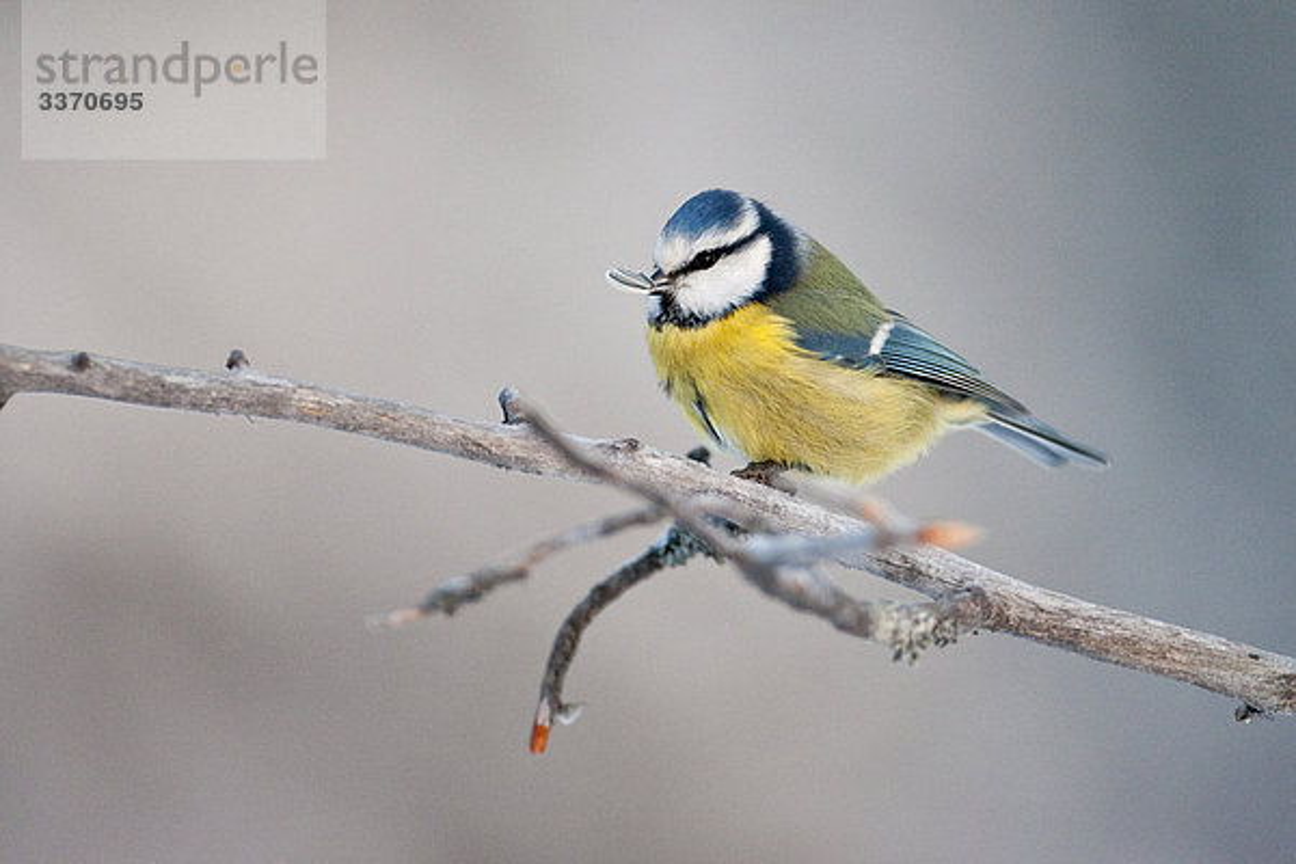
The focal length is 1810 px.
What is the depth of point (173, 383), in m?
0.345
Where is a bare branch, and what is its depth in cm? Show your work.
Location: (590, 608)
Edge pixels: (532, 750), (677, 525)
Size in pixels = sqrt((677 - 532)^2 + (750 - 525)^2) = 268 px
Physical size ≈ 5.3 cm
Distance from the camera = focal length * physical size / size in pixels = 1810 * 5.3 / 268 = 35.8 cm
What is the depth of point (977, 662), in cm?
53.7
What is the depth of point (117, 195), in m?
0.516
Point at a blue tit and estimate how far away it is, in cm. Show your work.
Location: (806, 355)
Edge pixels: (616, 268), (1104, 463)
Size in pixels = sqrt((1104 - 616)^2 + (463 - 268)^2) = 526 px
Physical size ≈ 13.4 cm
Distance from the camera = focal length * physical size / size in pixels = 1810 * 13.4 / 526 = 46.1 cm
